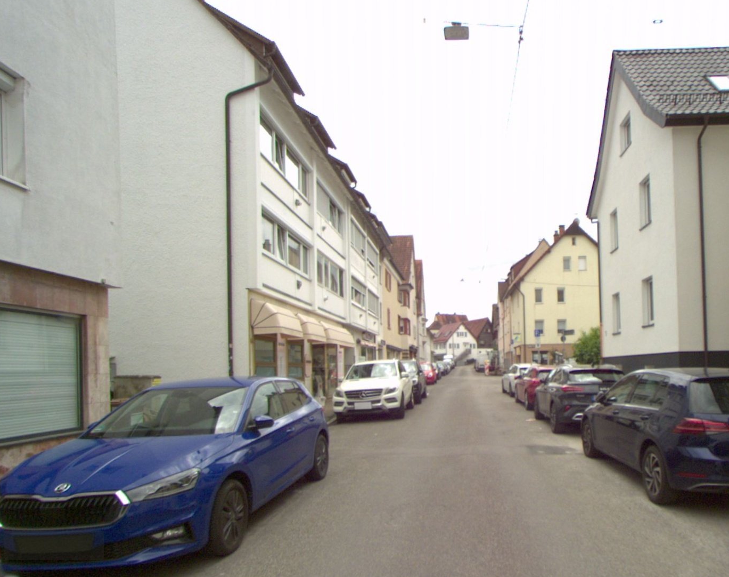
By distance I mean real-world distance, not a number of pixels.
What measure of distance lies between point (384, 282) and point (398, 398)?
22443mm

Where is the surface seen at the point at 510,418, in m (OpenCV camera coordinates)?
(4.16, 3.65, 12.84)

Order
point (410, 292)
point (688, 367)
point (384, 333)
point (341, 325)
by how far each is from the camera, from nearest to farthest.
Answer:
point (688, 367) < point (341, 325) < point (384, 333) < point (410, 292)

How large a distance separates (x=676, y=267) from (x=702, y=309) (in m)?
1.26

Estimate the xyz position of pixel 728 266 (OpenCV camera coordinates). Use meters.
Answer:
(9.28, -0.66, 11.06)

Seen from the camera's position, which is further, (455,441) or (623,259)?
(623,259)

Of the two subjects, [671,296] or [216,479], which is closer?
[216,479]

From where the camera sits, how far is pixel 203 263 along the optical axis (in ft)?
45.6

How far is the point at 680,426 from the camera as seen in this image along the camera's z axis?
414cm

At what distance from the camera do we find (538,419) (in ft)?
39.0

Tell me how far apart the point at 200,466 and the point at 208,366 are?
384 inches

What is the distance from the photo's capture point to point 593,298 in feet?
141

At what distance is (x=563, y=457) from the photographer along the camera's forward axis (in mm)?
7496

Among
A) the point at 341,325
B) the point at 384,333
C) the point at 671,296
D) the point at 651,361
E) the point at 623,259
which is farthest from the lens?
the point at 384,333

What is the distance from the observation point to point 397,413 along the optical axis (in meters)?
12.8

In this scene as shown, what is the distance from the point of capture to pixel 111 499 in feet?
11.9

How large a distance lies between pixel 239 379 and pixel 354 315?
11.2 meters

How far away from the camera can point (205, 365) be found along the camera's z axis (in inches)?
532

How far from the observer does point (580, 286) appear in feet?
142

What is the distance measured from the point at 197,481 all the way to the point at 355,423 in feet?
33.9

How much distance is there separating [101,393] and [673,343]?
1249cm

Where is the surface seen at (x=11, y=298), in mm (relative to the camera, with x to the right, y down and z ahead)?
(-4340, 214, 7190)

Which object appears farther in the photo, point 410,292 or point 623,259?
point 410,292
